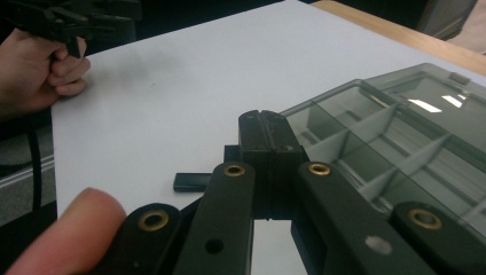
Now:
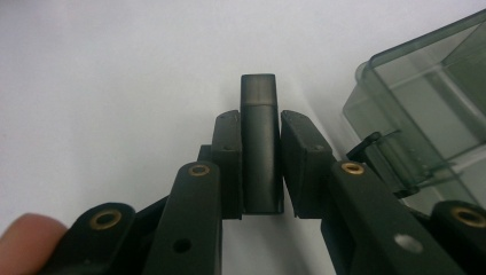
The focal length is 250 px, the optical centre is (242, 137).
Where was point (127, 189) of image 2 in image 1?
[142, 202]
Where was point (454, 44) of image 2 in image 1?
[304, 116]
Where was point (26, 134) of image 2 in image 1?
[81, 181]
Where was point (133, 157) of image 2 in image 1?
[145, 186]
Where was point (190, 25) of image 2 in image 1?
[178, 120]
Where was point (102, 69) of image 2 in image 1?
[127, 144]
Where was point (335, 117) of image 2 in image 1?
hidden
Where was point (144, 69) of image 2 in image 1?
[152, 142]
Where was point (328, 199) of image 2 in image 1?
on the gripper
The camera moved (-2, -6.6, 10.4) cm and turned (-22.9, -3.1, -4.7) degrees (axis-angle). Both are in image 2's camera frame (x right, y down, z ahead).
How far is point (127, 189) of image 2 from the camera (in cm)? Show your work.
Match in image 1: (142, 202)
Lens distortion: small
Without the rotation = (142, 202) rotated by (22.9, 3.1, 4.7) degrees = (158, 93)
Shift in y = 93 - 189 = -96 px
Pixels from centre = 93 - 137 = -44 px
Depth = (focal length × move down - pixels from centre × move ahead) / shift = (250 × (-6.6) - (-44) × 10.4) / (-96) = (-1650 - (-457.6)) / (-96) = -1192.4 / (-96) = 12.4 cm
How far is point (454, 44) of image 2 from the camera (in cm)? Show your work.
Match in image 1: (304, 116)
Lens distortion: small
Without the rotation = (304, 116) rotated by (22.9, 3.1, 4.7) degrees = (334, 11)
Shift in x = 334 - 454 = -120 px
Pixels from centre = 334 - 242 = 92 px
Depth = (focal length × move right - pixels from centre × move ahead) / shift = (250 × (-2) - 92 × 10.4) / (-120) = (-500 - 956.8) / (-120) = -1456.8 / (-120) = 12.1 cm
